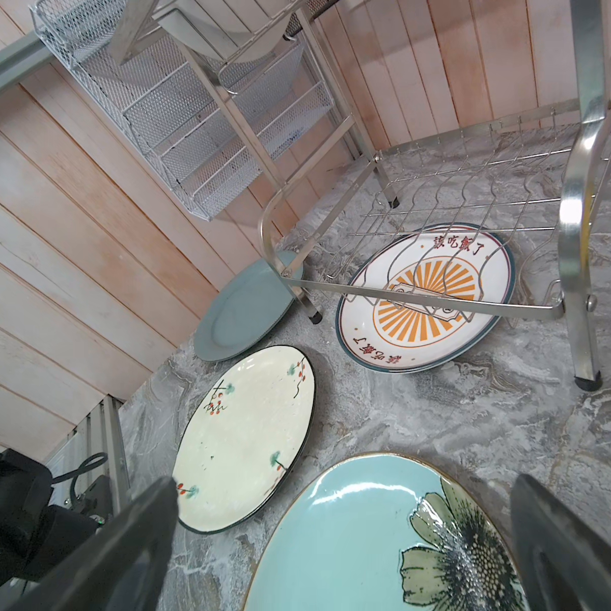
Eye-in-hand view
### From the fingertips, how far forward (along the gripper axis) is the white lettered plate located at column 398, row 338? Report lengths in inches. Round it. Just the number.
10

### Relative to the gripper, how far over to the left or right is the white lettered plate located at column 398, row 338? Report lengths in inches. Round it. Just the number. Use signs: + is right.
2

